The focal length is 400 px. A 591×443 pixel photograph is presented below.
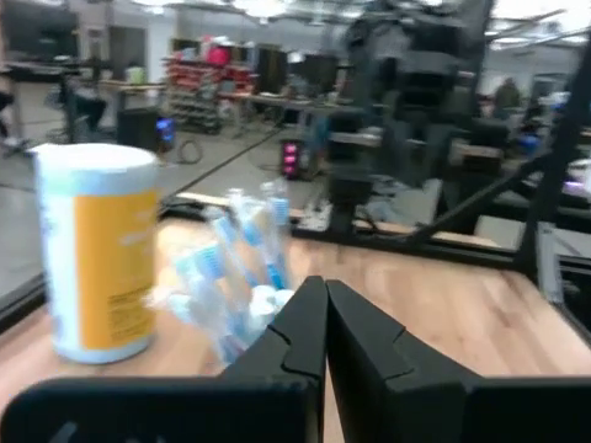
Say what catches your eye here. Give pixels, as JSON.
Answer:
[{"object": "station", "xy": [241, 277]}]

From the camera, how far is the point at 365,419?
0.229ft

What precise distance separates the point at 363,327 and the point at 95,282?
372 mm

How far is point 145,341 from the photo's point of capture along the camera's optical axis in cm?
44.2

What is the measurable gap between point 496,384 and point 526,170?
79.8 centimetres

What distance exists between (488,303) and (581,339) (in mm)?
126

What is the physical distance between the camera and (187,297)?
0.262m

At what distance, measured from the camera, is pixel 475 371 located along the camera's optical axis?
47.5 cm

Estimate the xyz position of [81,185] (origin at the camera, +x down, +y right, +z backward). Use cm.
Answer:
(-3.2, -18.8, -34.6)

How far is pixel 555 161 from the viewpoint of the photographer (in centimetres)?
68.2

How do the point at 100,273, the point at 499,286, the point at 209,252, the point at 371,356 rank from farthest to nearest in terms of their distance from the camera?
the point at 499,286, the point at 100,273, the point at 209,252, the point at 371,356

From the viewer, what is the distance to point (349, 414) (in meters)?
0.080

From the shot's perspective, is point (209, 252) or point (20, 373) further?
point (20, 373)

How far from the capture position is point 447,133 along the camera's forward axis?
40.7 cm

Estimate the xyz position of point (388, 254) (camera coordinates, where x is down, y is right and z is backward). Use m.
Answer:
(0.062, 0.177, -0.767)

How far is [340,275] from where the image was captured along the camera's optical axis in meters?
0.668

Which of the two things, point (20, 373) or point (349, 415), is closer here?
point (349, 415)

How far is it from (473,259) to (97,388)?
2.657 ft
